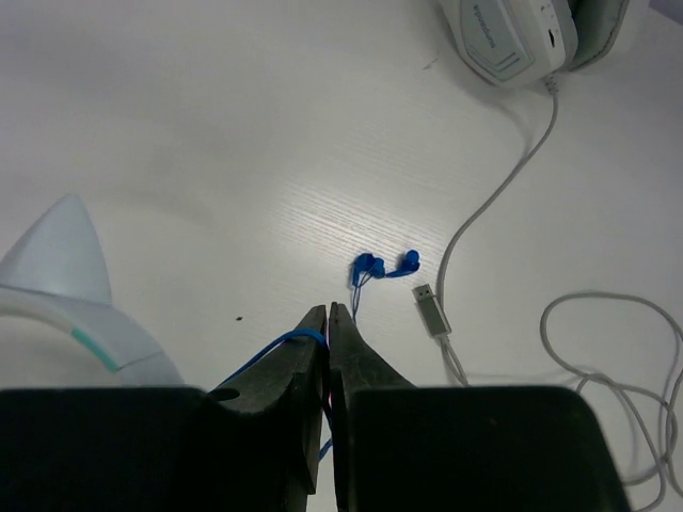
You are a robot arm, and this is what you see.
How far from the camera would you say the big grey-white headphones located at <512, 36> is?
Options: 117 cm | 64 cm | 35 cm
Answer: 35 cm
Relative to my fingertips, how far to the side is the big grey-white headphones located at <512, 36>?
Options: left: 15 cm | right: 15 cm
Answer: right: 15 cm
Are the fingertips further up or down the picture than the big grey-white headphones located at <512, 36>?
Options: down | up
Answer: down
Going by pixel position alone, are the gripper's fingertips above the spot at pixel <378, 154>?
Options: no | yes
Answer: no
